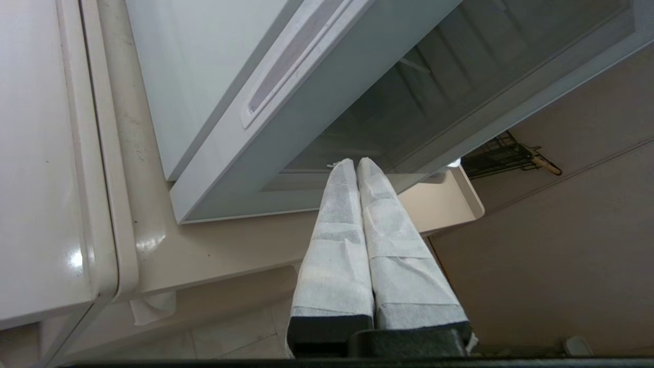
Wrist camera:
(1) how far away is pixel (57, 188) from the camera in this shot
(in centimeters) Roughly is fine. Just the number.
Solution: 31
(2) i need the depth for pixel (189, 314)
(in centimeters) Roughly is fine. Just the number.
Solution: 80
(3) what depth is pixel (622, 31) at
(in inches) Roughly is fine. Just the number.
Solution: 13
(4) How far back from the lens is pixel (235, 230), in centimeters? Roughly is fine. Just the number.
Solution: 41
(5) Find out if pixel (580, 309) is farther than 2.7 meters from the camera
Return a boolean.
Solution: false
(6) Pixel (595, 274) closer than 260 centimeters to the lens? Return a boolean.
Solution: true
